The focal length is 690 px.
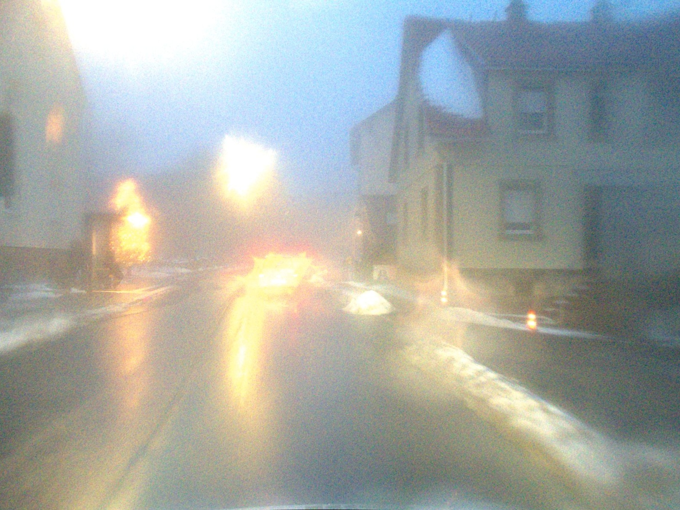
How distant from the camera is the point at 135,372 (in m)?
8.70

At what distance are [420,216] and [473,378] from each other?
15.6 meters

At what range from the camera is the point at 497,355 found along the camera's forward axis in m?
10.2

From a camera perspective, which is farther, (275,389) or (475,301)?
(475,301)

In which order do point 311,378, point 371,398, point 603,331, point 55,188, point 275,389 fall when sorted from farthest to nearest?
point 55,188 → point 603,331 → point 311,378 → point 275,389 → point 371,398

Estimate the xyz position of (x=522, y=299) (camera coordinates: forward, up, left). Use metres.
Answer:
(19.55, -1.20, -5.17)

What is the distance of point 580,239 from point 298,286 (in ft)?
32.6

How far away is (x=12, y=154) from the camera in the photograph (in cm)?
1348

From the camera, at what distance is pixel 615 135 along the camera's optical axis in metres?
19.8

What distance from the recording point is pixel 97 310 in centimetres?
1784

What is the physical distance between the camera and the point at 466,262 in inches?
771

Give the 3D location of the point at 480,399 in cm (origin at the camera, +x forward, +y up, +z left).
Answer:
(701, -140, -142)

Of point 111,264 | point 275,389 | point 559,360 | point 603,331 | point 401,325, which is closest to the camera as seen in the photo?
point 275,389

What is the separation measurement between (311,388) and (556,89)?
14903 mm

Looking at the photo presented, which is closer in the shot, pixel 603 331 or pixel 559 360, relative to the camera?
pixel 559 360

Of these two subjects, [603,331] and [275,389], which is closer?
[275,389]

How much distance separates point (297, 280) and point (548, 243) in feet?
30.1

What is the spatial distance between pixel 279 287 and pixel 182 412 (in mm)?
18142

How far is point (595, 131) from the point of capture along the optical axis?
19.8 meters

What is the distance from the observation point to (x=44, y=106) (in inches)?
979

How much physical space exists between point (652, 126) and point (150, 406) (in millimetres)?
17593

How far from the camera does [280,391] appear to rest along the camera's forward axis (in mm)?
7610

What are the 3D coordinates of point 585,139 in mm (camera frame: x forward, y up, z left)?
(19705, 3133, -6994)
